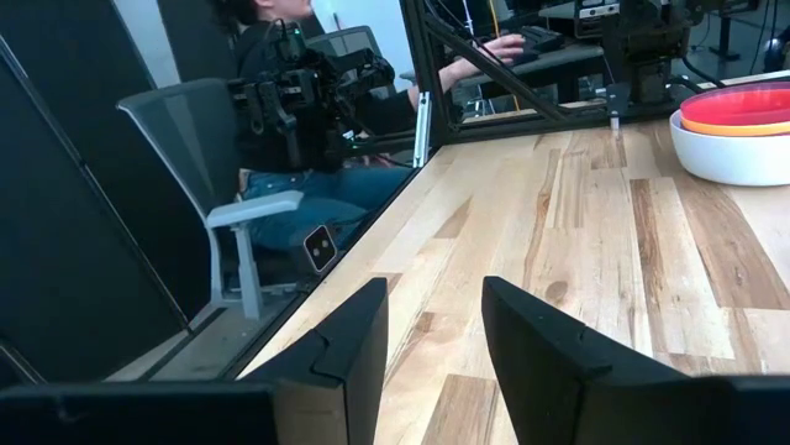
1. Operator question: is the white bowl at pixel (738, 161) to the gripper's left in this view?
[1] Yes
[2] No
[2]
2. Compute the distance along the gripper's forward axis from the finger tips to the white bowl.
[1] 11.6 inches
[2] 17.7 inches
[1]
